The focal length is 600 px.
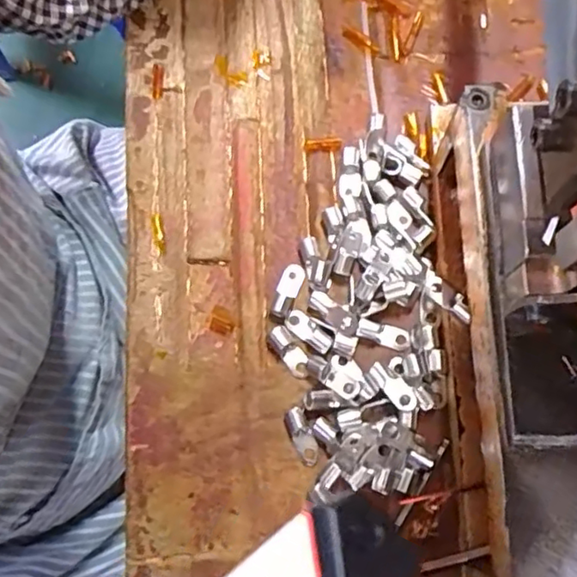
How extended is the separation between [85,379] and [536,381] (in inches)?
11.94

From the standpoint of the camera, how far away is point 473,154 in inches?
10.98

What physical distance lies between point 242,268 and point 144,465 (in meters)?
0.124

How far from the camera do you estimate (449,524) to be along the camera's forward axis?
30.3 cm

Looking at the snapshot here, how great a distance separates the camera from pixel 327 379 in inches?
12.87

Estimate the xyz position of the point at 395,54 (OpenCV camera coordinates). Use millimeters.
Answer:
(70, -153, 390)

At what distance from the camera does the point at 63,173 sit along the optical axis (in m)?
0.483

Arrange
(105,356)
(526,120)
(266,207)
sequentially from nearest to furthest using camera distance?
(526,120) → (266,207) → (105,356)

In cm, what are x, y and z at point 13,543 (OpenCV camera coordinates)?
(-19.7, 18.3, 42.7)

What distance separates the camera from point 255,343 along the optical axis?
0.342m

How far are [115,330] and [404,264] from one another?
0.227 metres

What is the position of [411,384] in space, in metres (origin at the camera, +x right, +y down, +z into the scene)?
(0.067, 0.052, 0.323)

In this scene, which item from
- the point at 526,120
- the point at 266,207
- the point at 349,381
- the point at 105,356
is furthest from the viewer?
the point at 105,356

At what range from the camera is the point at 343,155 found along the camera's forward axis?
1.198 feet

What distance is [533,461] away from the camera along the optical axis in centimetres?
24.0

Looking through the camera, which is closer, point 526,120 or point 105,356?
point 526,120

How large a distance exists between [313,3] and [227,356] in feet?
0.810

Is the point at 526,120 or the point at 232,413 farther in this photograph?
the point at 232,413

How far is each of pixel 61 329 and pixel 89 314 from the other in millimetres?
29

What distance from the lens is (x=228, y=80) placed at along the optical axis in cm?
38.7

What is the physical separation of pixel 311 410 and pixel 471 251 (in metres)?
0.121

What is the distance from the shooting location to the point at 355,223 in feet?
1.163

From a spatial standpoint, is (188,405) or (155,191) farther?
(155,191)
